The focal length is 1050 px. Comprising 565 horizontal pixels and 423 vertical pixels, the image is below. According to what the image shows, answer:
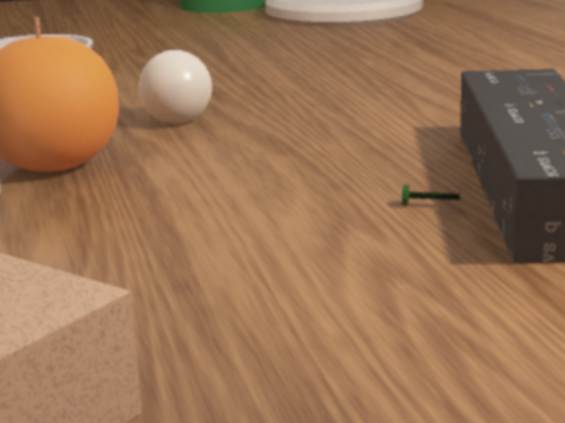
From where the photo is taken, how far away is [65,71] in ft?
1.683

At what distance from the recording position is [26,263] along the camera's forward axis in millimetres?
322

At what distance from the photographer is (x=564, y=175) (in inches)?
15.73

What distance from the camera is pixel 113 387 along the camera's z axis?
302mm

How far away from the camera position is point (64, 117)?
20.16 inches

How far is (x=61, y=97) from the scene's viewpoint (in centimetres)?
51.0

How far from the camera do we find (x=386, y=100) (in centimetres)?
66.1

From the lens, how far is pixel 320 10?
901 mm
